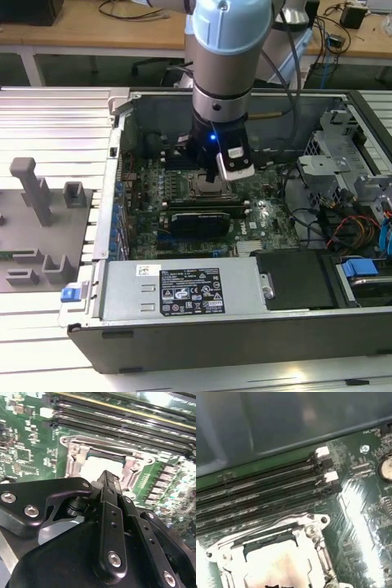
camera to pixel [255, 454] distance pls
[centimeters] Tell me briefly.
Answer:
Pixel [255, 454] appears at a camera distance of 20.2 cm.
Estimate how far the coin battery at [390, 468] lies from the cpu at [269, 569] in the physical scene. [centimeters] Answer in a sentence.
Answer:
Taking depth into account, the cpu at [269, 569] and the coin battery at [390, 468] are 12.7 cm apart.
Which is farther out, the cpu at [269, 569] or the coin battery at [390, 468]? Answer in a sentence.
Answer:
When the cpu at [269, 569] and the coin battery at [390, 468] are compared by camera distance, the farther is the coin battery.
